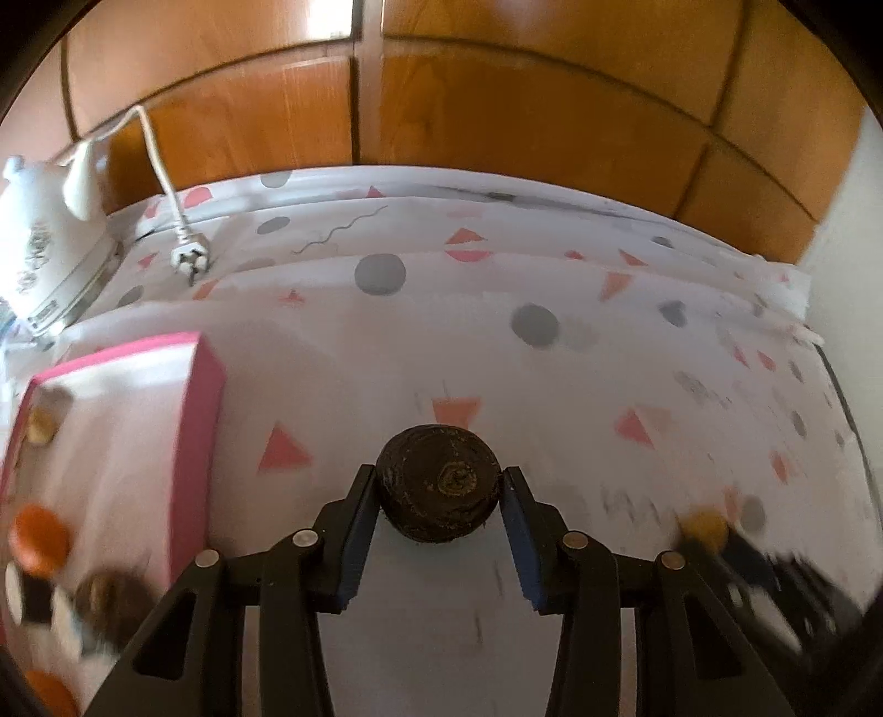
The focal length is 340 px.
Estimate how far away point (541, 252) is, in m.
0.246
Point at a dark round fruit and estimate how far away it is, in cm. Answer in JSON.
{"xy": [440, 474], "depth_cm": 10.1}
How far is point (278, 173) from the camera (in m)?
0.241
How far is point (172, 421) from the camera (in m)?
0.133
